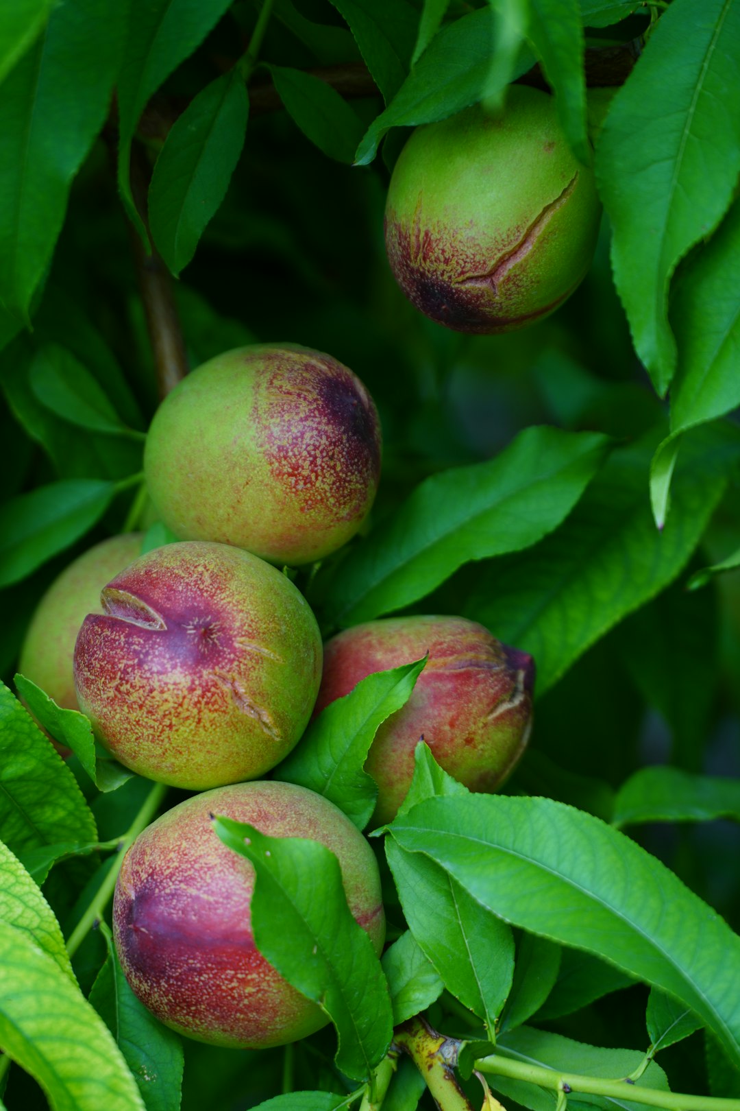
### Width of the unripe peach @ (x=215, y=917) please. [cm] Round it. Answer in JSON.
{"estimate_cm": 5}

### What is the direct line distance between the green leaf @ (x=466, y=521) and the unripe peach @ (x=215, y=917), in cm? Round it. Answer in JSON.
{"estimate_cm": 12}

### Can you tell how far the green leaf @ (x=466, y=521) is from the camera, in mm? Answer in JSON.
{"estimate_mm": 371}

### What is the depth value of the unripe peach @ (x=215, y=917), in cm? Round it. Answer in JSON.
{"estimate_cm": 30}

